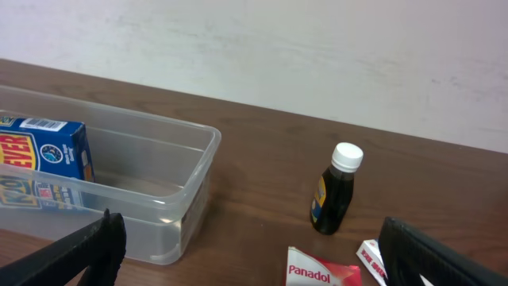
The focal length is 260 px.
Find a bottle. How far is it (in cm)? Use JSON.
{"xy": [334, 191], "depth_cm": 28.8}
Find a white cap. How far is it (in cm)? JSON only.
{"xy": [348, 154], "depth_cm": 27.1}
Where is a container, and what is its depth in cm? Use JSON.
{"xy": [154, 150], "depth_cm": 32.7}
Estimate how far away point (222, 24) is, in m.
0.533
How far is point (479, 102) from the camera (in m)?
0.533
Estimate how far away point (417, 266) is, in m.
0.075
